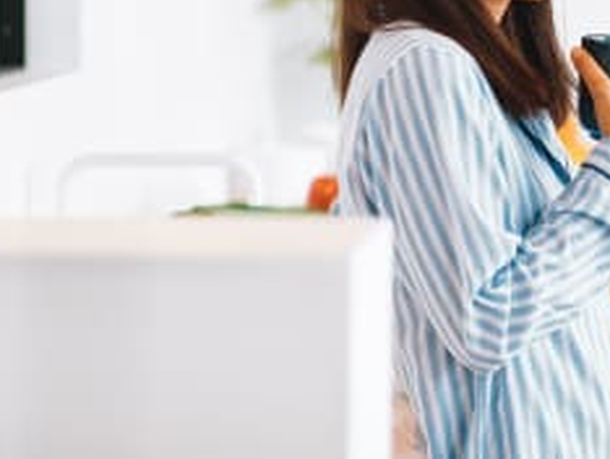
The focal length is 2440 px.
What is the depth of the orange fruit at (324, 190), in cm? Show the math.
Edge pixels: (323, 173), (323, 212)
True size ≈ 5.7 cm
Size in the image = 212 - 173 = 39 px
Distance = focal length × true size / size in the image = 2440 × 5.7 / 39 = 356.6 cm
